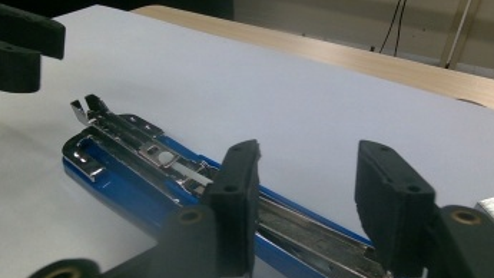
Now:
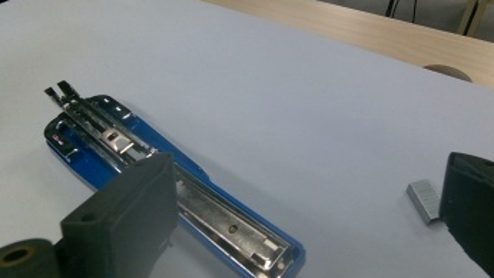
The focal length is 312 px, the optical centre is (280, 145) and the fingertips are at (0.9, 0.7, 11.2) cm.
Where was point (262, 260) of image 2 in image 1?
[368, 276]
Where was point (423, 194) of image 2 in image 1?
out of view
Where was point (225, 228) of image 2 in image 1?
[312, 243]
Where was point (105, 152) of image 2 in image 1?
[141, 168]
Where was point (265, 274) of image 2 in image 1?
out of view
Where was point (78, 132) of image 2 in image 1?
[106, 148]
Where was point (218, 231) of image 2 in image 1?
[306, 246]
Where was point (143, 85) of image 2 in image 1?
[166, 108]
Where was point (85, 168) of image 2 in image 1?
[111, 188]
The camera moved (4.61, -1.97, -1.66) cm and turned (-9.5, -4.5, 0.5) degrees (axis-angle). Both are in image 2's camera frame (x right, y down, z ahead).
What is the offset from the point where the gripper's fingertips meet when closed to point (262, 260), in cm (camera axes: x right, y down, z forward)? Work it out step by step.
Same point in image 1: (368, 276)
Lens distortion: small
Corrected for the turn = (368, 276) rotated by (9.5, 4.5, -0.5) degrees = (391, 220)
Parallax in x = 391 - 262 = 129 px
Pixels from centre = 391 - 280 = 111 px
Depth = (focal length · move right - pixels from centre · move ahead) / parallax = (312 · 4.61 - 111 · (-1.66)) / 129 = (1438.32 - (-184.26)) / 129 = 1622.58 / 129 = 12.6 cm
Right of the camera = (x - centre x) · depth / focal length = (262 - 280) · 12.6 / 312 = -0.7 cm
Down from the camera = (y - centre y) · depth / focal length = (260 - 145) · 12.6 / 312 = 4.6 cm
Offset = (right, down, depth) - fingertips = (-0.7, 4.6, 12.6) - (0.9, 0.7, 11.2) = (-1.6, 3.9, 1.4) cm
Between the fingers? no
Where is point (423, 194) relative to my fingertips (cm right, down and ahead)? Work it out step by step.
Same point in image 1: out of view, so can't triangulate
Depth ≈ 17.4 cm
Right of the camera = (x - centre x) · depth / focal length = (423 - 280) · 17.4 / 312 = 8.0 cm
Down from the camera = (y - centre y) · depth / focal length = (194 - 145) · 17.4 / 312 = 2.7 cm
Offset = (right, down, depth) - fingertips = (8.0, 2.7, 17.4) - (0.9, 0.7, 11.2) = (7.1, 2.0, 6.2) cm
Between the fingers? no
